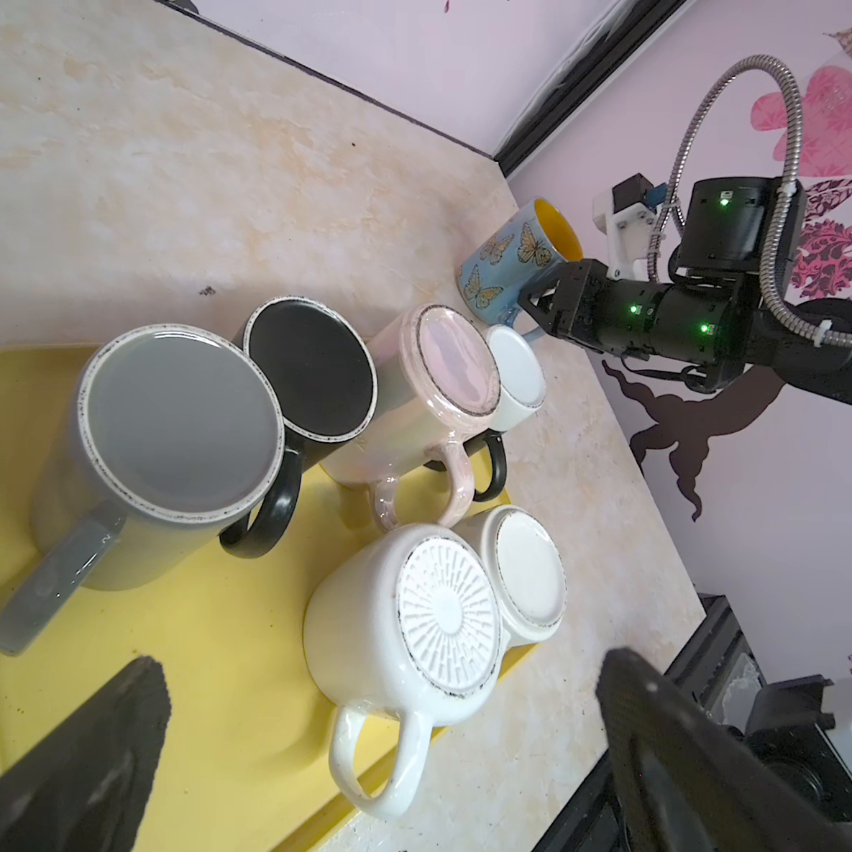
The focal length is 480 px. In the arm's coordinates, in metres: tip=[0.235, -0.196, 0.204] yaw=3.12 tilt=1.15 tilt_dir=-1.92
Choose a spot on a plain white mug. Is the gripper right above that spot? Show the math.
Plain white mug: at (404, 624)
Spot straight below the gripper: (136, 725)
Error right in the image ≈ 0.092 m
Error up in the image ≈ 0.038 m
Image right, in the arm's axes = (cos(yaw), sin(yaw)) = (cos(3.12), sin(3.12)) = (-1.000, 0.022)
Image up, in the arm's axes = (-sin(yaw), cos(yaw)) = (-0.022, -1.000)
Move = error right · image right + error up · image up = 0.092 · (-1.000, 0.022) + 0.038 · (-0.022, -1.000) = (-0.093, -0.036) m
Goal = tip + move = (0.235, -0.196) + (-0.093, -0.036) = (0.142, -0.232) m
Distance to move = √((-0.093)² + (-0.036)²) = 0.100 m
Lined up (within 0.02 m)? 0.100 ≥ 0.02, so no
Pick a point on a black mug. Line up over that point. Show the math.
Black mug: at (308, 351)
Spot straight below the gripper: (136, 725)
Error right in the image ≈ 0.023 m
Error up in the image ≈ 0.155 m
Image right, in the arm's axes = (cos(yaw), sin(yaw)) = (cos(3.12), sin(3.12)) = (-1.000, 0.022)
Image up, in the arm's axes = (-sin(yaw), cos(yaw)) = (-0.022, -1.000)
Move = error right · image right + error up · image up = 0.023 · (-1.000, 0.022) + 0.155 · (-0.022, -1.000) = (-0.026, -0.154) m
Goal = tip + move = (0.235, -0.196) + (-0.026, -0.154) = (0.209, -0.350) m
Distance to move = √((-0.026)² + (-0.154)²) = 0.156 m
Already lined up (within 0.02 m)? 0.156 ≥ 0.02, so no
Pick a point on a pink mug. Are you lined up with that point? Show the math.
Pink mug: at (433, 357)
Spot straight below the gripper: (136, 725)
Error right in the image ≈ 0.092 m
Error up in the image ≈ 0.169 m
Image right, in the arm's axes = (cos(yaw), sin(yaw)) = (cos(3.12), sin(3.12)) = (-1.000, 0.022)
Image up, in the arm's axes = (-sin(yaw), cos(yaw)) = (-0.022, -1.000)
Move = error right · image right + error up · image up = 0.092 · (-1.000, 0.022) + 0.169 · (-0.022, -1.000) = (-0.096, -0.167) m
Goal = tip + move = (0.235, -0.196) + (-0.096, -0.167) = (0.139, -0.363) m
Distance to move = √((-0.096)² + (-0.167)²) = 0.193 m
Lined up (within 0.02 m)? 0.193 ≥ 0.02, so no
